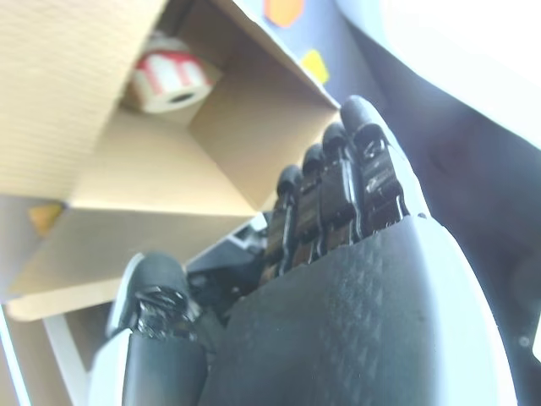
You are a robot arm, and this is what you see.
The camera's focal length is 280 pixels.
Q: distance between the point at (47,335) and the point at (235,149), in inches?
24.2
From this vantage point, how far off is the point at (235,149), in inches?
12.5
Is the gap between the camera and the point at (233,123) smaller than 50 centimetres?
Yes.
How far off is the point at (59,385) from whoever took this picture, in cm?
52.5
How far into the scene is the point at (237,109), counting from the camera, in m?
0.315
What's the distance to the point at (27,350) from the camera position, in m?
0.533
